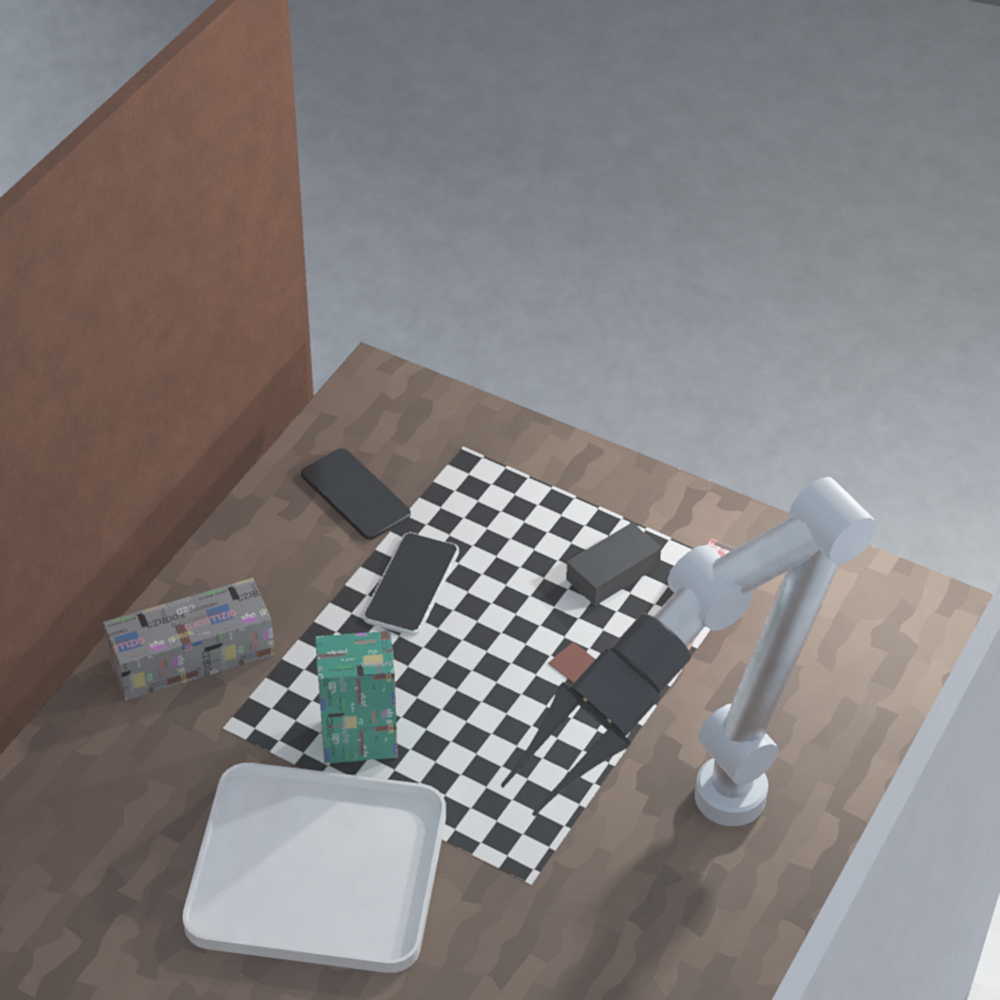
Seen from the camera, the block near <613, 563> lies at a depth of 2.97 meters.
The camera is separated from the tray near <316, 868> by 2.69 meters.
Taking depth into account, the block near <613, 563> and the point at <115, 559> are 0.65 meters apart.
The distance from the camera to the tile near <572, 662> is 2.90 meters.
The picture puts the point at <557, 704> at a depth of 2.50 meters.
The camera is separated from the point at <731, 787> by 2.71 meters.
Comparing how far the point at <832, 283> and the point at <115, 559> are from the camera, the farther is the point at <832, 283>.
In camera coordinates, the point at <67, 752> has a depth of 2.80 meters.
